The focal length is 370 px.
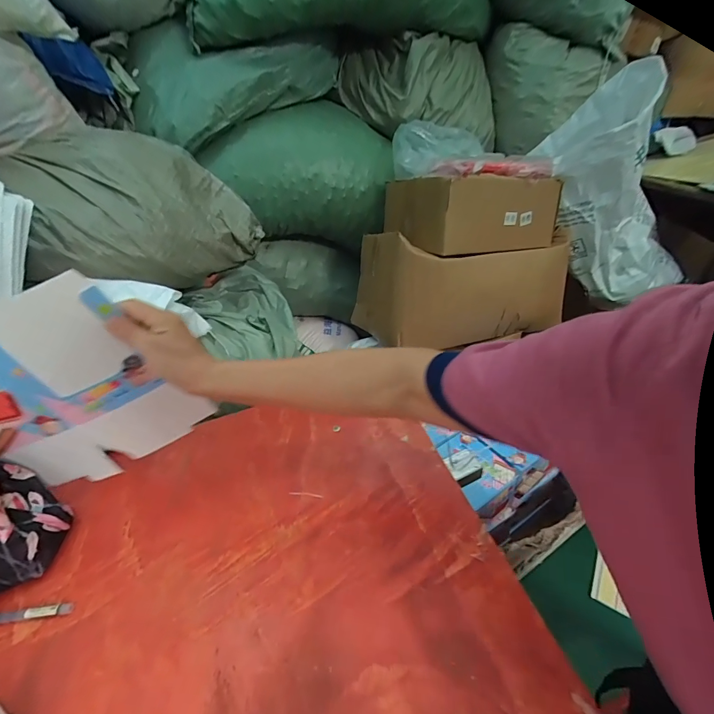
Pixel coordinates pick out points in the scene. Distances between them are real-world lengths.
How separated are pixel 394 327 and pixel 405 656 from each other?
765 millimetres

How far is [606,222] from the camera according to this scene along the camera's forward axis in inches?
39.49

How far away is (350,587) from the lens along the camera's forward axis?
0.370 metres

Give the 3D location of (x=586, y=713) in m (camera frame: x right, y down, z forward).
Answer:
(0.174, 0.269, 0.281)

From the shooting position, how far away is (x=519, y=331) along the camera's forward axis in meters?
1.033

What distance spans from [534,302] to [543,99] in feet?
1.974

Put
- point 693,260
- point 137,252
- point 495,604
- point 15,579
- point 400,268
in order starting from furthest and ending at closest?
1. point 693,260
2. point 400,268
3. point 137,252
4. point 15,579
5. point 495,604

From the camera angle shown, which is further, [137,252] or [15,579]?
[137,252]

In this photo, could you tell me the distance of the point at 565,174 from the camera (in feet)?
3.041

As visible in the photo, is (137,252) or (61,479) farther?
(137,252)

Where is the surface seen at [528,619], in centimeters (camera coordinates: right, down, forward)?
(15.2, 23.3, 32.9)

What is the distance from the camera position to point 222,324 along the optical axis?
0.731 meters

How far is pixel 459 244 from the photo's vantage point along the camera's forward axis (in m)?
1.012

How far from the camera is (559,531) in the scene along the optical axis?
28.38 inches

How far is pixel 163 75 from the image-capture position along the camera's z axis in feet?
2.678

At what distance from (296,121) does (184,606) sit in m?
1.053

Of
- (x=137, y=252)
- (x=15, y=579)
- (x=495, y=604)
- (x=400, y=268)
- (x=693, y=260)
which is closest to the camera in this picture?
(x=495, y=604)

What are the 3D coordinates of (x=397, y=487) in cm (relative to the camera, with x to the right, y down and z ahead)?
(4.9, 15.8, 44.8)

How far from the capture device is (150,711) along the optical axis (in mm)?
316

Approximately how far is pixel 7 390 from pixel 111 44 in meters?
0.821

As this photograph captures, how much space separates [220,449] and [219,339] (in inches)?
9.16

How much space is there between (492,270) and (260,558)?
0.788m

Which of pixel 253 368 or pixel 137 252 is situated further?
pixel 137 252
